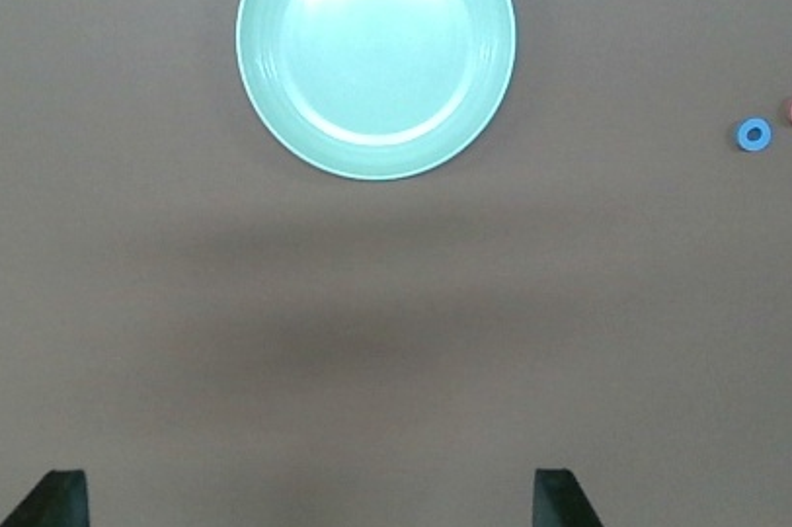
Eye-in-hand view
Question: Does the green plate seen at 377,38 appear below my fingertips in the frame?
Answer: No.

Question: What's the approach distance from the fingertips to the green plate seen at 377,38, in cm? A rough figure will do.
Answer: About 40 cm, forward only.

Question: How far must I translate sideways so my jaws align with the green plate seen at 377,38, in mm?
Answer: I'd say 22 mm to the right.

